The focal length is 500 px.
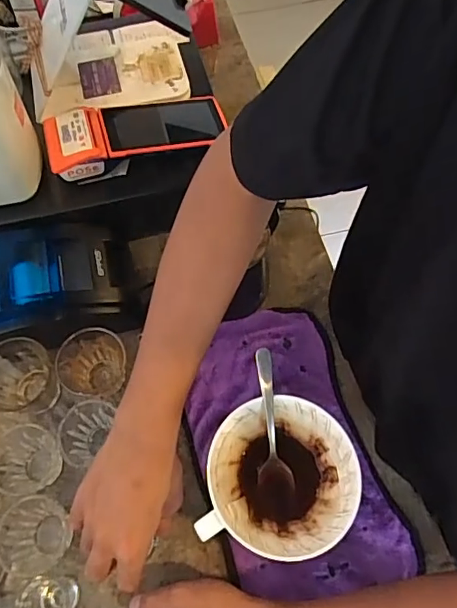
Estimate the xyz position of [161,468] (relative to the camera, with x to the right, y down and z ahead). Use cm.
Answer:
(-5.6, 13.5, 42.3)

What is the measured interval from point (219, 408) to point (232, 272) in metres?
0.223

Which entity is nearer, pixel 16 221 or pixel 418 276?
pixel 418 276

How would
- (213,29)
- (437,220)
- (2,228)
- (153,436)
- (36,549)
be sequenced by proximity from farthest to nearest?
(213,29) > (2,228) > (36,549) > (153,436) > (437,220)

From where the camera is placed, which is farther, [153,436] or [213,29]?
[213,29]

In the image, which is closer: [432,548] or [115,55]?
[432,548]

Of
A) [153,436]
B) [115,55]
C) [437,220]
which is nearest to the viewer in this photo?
[437,220]

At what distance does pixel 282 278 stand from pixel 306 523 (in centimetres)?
32.2

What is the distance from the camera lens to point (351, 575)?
528 mm

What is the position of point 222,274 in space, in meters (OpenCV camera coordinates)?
(-0.005, -0.025, 0.404)

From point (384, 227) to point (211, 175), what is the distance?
0.439 feet

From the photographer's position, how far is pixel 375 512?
1.791ft

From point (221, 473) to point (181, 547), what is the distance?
0.187m

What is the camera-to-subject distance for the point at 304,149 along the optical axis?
0.335 metres

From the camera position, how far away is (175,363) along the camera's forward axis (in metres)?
0.413

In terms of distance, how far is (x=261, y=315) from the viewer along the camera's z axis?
630 millimetres

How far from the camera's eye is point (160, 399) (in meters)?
0.418

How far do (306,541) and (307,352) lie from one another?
263mm

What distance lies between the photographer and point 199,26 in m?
0.781

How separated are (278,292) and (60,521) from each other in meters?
0.357

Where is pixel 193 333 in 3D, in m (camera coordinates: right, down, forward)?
(-0.029, 0.023, 0.411)

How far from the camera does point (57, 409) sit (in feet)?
1.959

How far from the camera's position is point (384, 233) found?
1.147 ft
